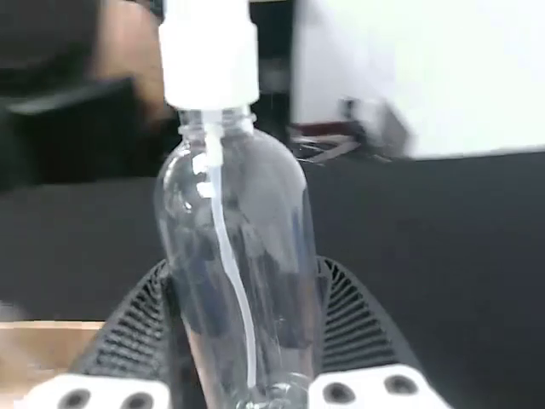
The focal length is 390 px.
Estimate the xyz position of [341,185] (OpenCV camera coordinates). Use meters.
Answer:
(0.079, -0.016, 0.408)

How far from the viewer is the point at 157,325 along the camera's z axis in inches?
3.82

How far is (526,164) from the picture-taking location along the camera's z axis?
0.41 m

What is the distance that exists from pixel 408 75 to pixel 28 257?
0.92 meters

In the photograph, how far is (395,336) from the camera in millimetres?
91

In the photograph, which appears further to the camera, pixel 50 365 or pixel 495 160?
pixel 495 160

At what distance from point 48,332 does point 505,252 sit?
372 millimetres

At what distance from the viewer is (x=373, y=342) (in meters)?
0.09

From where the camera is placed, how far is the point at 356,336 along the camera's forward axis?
0.09m

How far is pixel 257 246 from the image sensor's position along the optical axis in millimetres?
105

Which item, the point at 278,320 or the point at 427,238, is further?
the point at 427,238

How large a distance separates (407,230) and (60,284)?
0.32m

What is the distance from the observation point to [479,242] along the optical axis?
34.3 cm

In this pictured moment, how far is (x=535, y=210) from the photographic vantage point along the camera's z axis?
0.37 meters

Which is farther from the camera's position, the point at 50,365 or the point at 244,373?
the point at 50,365

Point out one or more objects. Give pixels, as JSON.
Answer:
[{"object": "clear plastic bottle", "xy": [232, 213]}]

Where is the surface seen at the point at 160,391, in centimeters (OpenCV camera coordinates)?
(-2.0, 3.7, 7.5)

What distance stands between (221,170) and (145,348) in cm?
4.6
